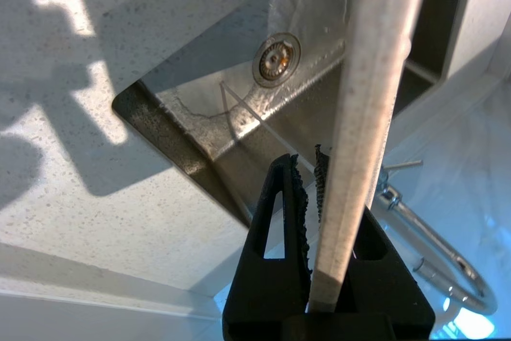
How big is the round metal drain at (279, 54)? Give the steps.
True size ≈ 11.3 cm
Edges: (261, 85), (291, 35)
Size in the image = √((291 − 261)² + (85 − 35)²) = 58 px
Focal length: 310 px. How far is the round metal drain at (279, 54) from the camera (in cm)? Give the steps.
Distance from the camera = focal length × true size / size in the image = 310 × 11.3 / 58 = 60.4 cm
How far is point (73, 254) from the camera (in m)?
0.347
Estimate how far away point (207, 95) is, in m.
0.581
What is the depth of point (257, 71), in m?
0.617
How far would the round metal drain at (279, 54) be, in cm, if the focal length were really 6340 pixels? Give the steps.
Distance from the camera = focal length × true size / size in the image = 6340 × 11.3 / 58 = 1235.2 cm
